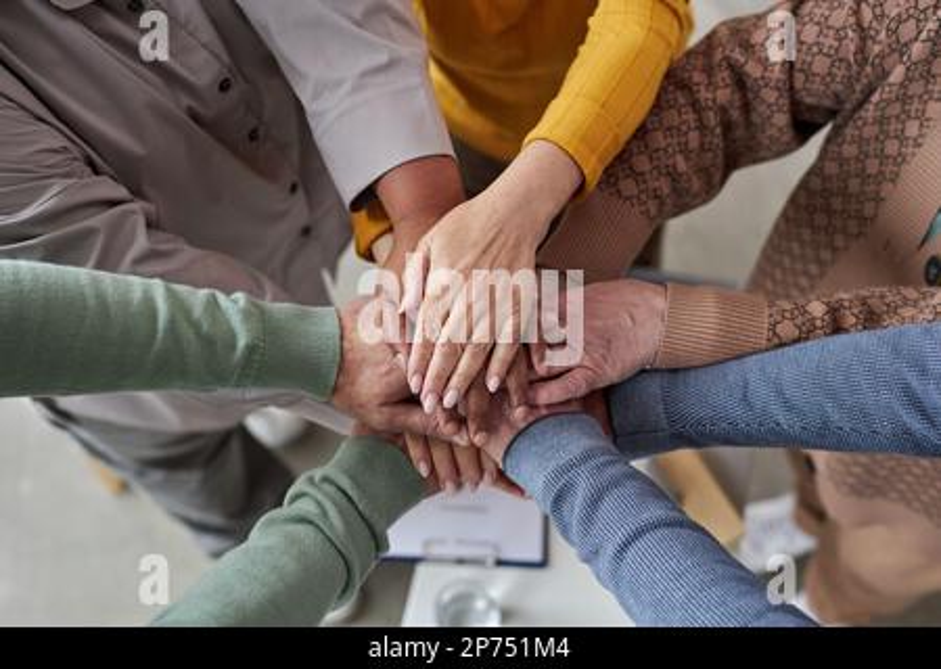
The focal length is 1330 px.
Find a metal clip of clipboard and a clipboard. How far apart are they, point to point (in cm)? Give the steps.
Metal clip of clipboard: at (461, 552), depth ≈ 174.2 cm
Clipboard: at (471, 532), depth ≈ 175.4 cm
Offset in the image plane ≈ 2.9 cm
Depth offset = 175.4 − 174.2 = 1.2 cm
Straight-line distance = √(offset in the image plane² + depth offset²) = √(2.9² + 1.2²) = 3.1 cm
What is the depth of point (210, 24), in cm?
121.4
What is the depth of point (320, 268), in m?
1.499
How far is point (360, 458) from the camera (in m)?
1.225
